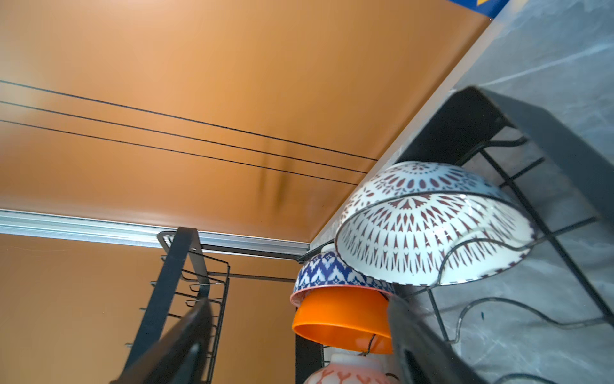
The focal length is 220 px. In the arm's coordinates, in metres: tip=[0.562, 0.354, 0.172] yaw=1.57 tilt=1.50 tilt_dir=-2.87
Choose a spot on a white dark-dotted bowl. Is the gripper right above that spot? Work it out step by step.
White dark-dotted bowl: pixel (425, 207)
Where the gripper would land: (554, 332)
Offset right in the picture ≈ -0.003 m
Offset up in the picture ≈ 0.082 m
Picture right, in the arm's axes = (cos(yaw), sin(yaw)) = (cos(1.57), sin(1.57)) = (0.001, 1.000)
Picture up, in the arm's axes = (-sin(yaw), cos(yaw)) = (-1.000, 0.001)
Move = offset right × picture right + offset up × picture up = -0.003 × (0.001, 1.000) + 0.082 × (-1.000, 0.001) = (-0.082, -0.003) m
New position = tip + move = (0.562, 0.354) + (-0.082, -0.003) = (0.480, 0.351) m
Length of the move = √((-0.082)² + (-0.003)²) = 0.082 m
Lined up (within 0.02 m)? 0.082 ≥ 0.02, so no
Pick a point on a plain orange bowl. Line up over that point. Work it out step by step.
Plain orange bowl: pixel (340, 316)
Where the gripper would land: (554, 332)
Offset right in the picture ≈ -0.085 m
Offset up in the picture ≈ 0.027 m
Picture right, in the arm's axes = (cos(yaw), sin(yaw)) = (cos(1.57), sin(1.57)) = (0.001, 1.000)
Picture up, in the arm's axes = (-sin(yaw), cos(yaw)) = (-1.000, 0.001)
Move = offset right × picture right + offset up × picture up = -0.085 × (0.001, 1.000) + 0.027 × (-1.000, 0.001) = (-0.027, -0.085) m
New position = tip + move = (0.562, 0.354) + (-0.027, -0.085) = (0.535, 0.269) m
Length of the move = √((-0.027)² + (-0.085)²) = 0.089 m
Already lined up (within 0.02 m)? 0.089 ≥ 0.02, so no
